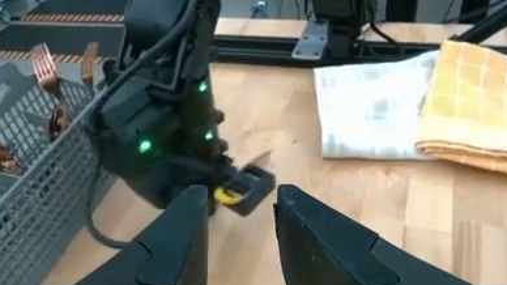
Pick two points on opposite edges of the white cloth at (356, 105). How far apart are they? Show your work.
True size ≈ 13.6 cm
Opposite edges: (318, 105), (421, 105)
Apparent size = 421 − 318 = 103 px
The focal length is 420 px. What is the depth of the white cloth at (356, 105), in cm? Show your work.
Distance = focal length × true size / apparent size = 420 × 13.6 / 103 = 55.5 cm
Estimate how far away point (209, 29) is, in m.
0.37
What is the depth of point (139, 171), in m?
0.38
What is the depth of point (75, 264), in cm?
51.3
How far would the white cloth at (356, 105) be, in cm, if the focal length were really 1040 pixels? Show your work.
Distance = focal length × true size / apparent size = 1040 × 13.6 / 103 = 137.3 cm
